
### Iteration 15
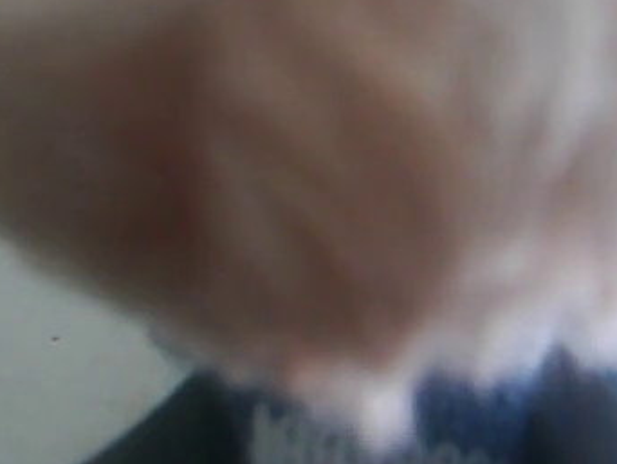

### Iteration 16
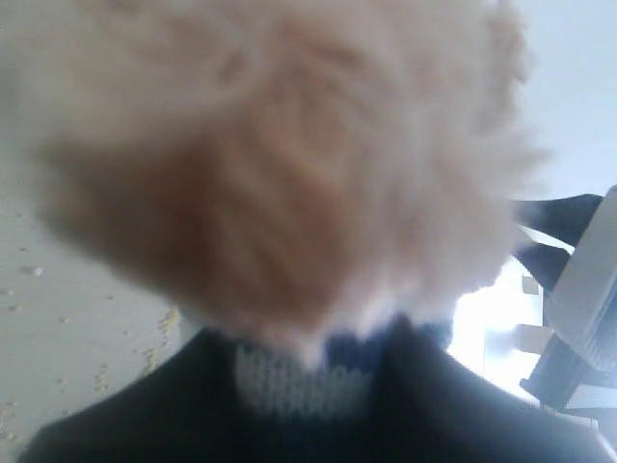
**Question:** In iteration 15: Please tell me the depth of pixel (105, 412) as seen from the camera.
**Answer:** 297 mm

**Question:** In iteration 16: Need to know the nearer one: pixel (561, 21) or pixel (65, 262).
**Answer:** pixel (65, 262)


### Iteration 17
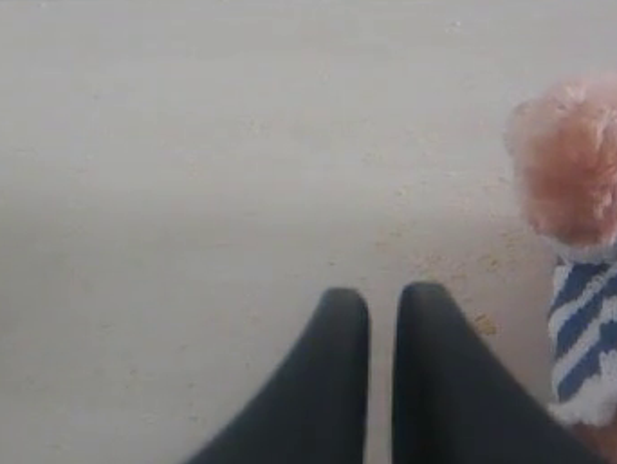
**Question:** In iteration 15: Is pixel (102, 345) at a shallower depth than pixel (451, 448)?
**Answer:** no

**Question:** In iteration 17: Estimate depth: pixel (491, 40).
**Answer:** 601 mm

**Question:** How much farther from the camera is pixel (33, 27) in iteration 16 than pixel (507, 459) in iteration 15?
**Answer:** 65 mm

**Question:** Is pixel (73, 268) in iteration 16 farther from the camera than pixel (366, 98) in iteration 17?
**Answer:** no

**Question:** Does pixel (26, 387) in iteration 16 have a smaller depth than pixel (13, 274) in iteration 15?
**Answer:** yes

